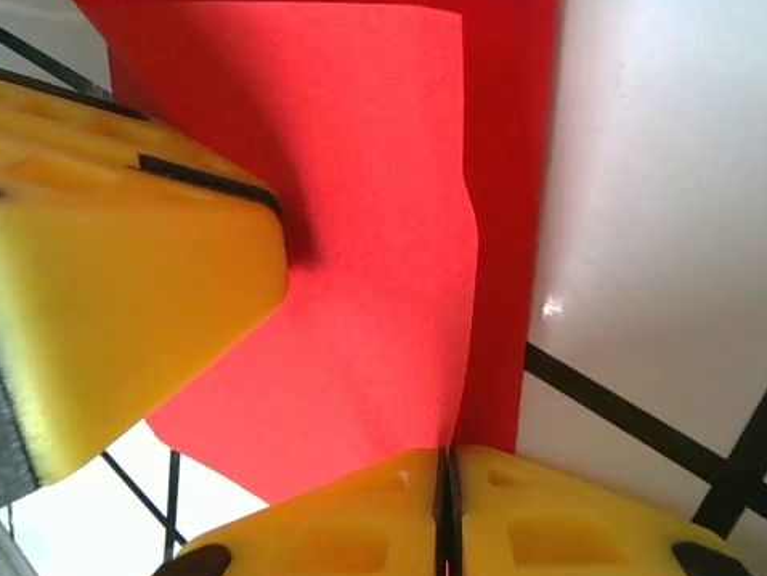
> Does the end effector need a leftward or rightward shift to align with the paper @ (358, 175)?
left
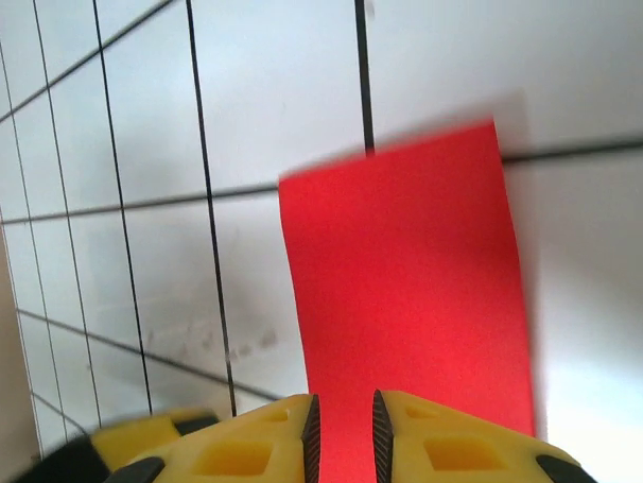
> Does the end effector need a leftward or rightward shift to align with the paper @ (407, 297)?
right
